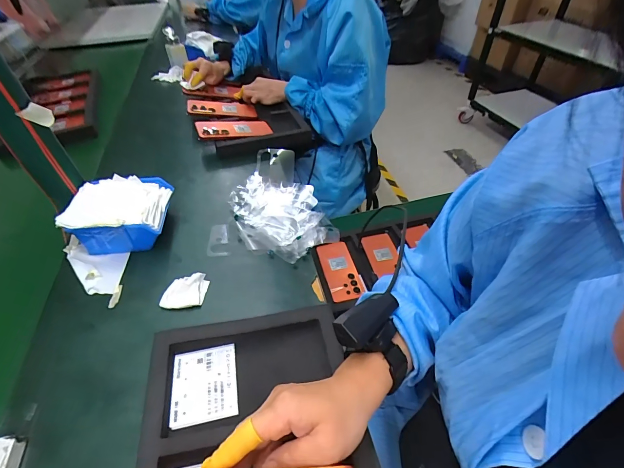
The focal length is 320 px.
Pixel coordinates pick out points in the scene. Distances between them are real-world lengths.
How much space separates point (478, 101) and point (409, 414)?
1.781 metres

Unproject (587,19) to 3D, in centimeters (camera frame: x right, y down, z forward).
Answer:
(114.5, -89.2, 133.3)

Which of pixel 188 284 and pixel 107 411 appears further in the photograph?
pixel 188 284

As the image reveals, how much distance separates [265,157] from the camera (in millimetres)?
633

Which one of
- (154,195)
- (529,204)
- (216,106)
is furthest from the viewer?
(216,106)

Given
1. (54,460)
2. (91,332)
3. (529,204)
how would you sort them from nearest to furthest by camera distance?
(529,204) < (54,460) < (91,332)

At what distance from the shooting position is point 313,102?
780 millimetres

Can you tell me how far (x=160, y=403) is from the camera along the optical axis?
34.8 centimetres

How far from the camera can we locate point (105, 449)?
0.325 meters

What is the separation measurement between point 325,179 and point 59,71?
1.078 m

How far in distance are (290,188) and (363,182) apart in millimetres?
493

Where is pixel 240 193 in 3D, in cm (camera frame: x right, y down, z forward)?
(-12.6, -7.2, 56.6)

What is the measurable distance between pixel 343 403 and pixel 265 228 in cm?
32.6

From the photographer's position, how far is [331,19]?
551mm

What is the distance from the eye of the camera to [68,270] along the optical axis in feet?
1.553

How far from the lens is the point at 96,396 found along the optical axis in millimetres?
362

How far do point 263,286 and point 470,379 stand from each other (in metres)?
0.294

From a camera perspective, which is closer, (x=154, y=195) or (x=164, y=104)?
(x=154, y=195)

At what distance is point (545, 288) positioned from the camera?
0.728ft

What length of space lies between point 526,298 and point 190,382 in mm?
345

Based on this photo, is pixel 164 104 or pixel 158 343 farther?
pixel 164 104

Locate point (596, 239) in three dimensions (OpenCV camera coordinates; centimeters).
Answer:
(17.9, 0.3, 20.1)

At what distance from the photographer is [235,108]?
775 millimetres
